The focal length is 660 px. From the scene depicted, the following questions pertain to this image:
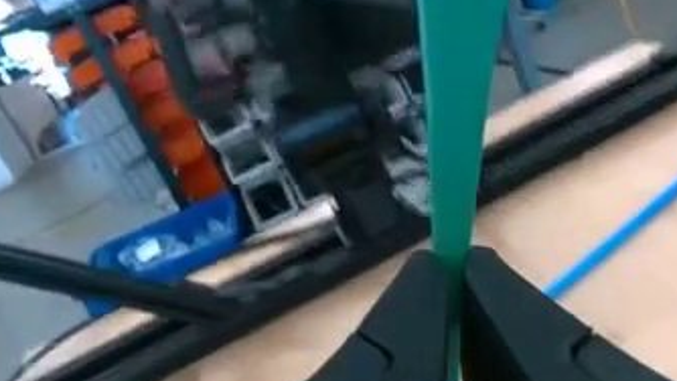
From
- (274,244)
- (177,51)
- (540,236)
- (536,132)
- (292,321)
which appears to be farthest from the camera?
(274,244)

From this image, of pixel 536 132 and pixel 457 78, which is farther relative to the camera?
pixel 536 132

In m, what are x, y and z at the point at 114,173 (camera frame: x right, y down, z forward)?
(-0.848, -0.069, 2.548)

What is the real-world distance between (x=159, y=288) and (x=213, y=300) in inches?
1.65

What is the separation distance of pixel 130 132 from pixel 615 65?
6.651 feet

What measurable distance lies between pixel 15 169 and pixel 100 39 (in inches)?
128.11

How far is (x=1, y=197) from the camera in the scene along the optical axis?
5.066m

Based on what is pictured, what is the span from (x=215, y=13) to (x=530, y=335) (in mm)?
246

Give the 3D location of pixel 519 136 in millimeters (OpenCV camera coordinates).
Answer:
(168, -50, 589)

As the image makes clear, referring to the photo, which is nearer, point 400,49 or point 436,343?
point 436,343

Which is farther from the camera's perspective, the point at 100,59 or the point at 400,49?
the point at 100,59

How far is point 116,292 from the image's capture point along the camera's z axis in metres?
0.487

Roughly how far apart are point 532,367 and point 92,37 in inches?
96.98

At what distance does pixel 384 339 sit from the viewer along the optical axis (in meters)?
0.072

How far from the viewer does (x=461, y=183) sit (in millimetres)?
96

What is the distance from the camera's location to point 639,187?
459 millimetres

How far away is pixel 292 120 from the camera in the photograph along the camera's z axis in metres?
0.480

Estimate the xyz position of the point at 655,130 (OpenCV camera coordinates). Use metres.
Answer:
(0.264, -0.050, 0.523)

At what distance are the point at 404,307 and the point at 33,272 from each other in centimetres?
44.5

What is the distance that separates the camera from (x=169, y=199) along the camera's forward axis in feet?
8.187

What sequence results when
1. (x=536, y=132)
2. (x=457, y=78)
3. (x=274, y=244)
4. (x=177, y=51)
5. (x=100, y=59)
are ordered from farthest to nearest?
1. (x=100, y=59)
2. (x=274, y=244)
3. (x=536, y=132)
4. (x=177, y=51)
5. (x=457, y=78)

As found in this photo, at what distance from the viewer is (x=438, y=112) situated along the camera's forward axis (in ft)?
0.305

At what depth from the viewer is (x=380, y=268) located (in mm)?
521
